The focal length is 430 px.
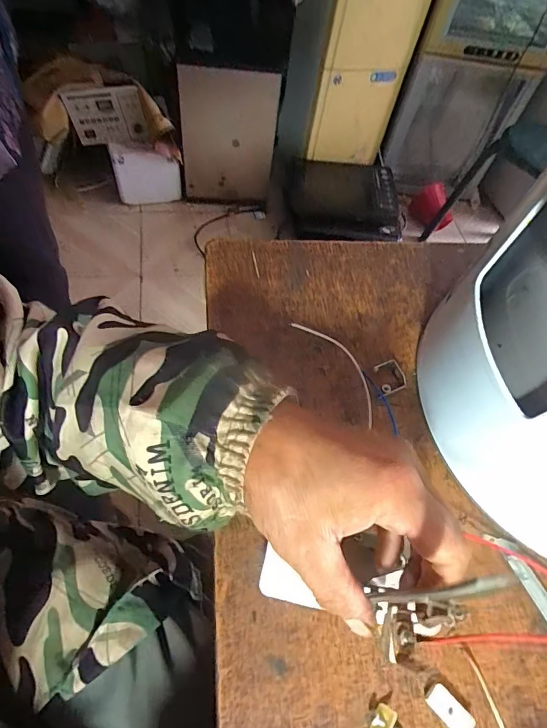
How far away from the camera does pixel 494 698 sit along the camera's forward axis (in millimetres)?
251

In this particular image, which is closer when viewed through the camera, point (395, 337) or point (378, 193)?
point (395, 337)

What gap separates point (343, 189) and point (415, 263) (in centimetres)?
101.8

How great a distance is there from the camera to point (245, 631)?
0.832 feet

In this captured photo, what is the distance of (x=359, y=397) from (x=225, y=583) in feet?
0.518

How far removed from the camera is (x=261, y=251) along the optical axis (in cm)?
38.5

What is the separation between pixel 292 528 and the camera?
8.17 inches

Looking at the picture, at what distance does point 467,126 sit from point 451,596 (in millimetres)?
1587

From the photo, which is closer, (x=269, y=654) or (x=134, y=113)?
(x=269, y=654)

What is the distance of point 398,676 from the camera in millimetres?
251

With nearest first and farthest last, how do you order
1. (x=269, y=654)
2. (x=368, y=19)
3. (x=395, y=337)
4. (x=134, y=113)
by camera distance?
(x=269, y=654), (x=395, y=337), (x=368, y=19), (x=134, y=113)

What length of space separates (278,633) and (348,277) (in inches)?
10.58

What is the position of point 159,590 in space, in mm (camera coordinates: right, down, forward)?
(-111, 219, 417)

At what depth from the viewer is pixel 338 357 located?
34.0 centimetres

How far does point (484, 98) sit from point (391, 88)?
383 millimetres

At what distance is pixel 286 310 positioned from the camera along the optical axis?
0.355m

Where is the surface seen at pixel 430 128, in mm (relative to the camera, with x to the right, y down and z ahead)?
(512, -771, 1408)

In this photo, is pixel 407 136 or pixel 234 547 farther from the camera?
pixel 407 136

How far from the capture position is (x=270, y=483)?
0.211 meters

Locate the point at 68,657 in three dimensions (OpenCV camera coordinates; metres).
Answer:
(-0.181, 0.259, 0.380)

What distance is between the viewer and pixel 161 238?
4.412ft

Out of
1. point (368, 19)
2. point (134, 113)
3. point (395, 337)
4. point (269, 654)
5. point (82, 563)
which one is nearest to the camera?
point (269, 654)

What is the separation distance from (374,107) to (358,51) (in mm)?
204
